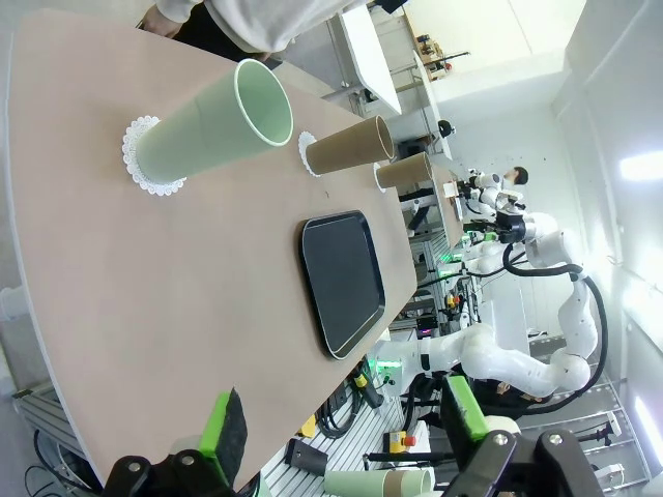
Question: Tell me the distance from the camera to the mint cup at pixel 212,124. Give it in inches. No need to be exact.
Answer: 12 inches

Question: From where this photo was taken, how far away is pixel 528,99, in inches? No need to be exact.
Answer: 162 inches

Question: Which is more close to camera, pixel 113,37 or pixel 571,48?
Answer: pixel 113,37

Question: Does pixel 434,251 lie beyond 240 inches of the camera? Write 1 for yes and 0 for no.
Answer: 0

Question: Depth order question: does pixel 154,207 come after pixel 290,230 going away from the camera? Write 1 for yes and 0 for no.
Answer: 0

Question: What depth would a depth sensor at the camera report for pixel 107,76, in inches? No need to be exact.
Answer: 13 inches

